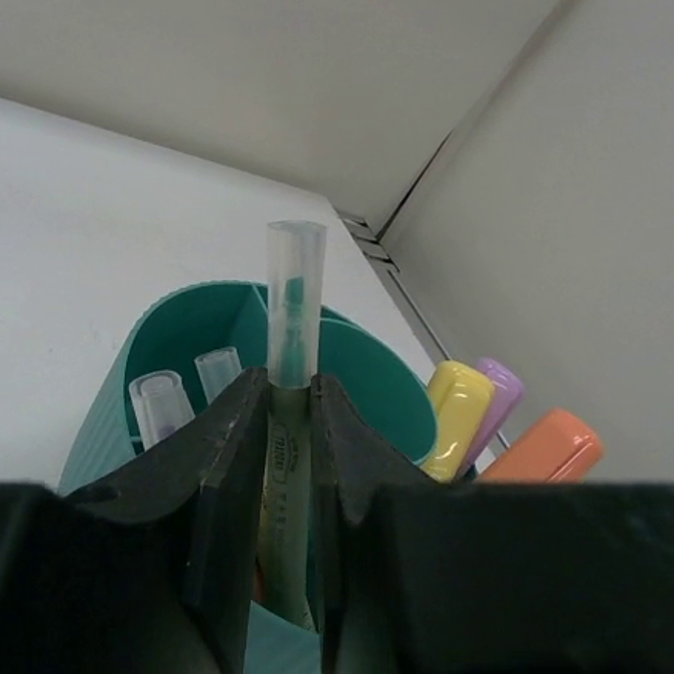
### Which direction and how far sideways to align the fingertips with the yellow marker at 456,417?
Best guess: 5.8 centimeters right.

### How close are the fingertips to the orange marker at 547,450, distance-wise?
Something like 10.8 centimeters.

### Looking at this frame, should the TCP go left to align with the teal organiser at 185,342? Return a boolean.
true

### Distance the end effector must still advance to draw even with the teal organiser at 185,342?
Estimated 5.9 centimeters.

### To grab the purple marker at 497,393, do I steer left or right?
That's right.

### Depth reading at the yellow marker at 456,417?
21.7 centimeters from the camera.

### find the forward offset of the purple marker at 497,393 from the fingertips along the tool axis
4.1 centimeters ahead.

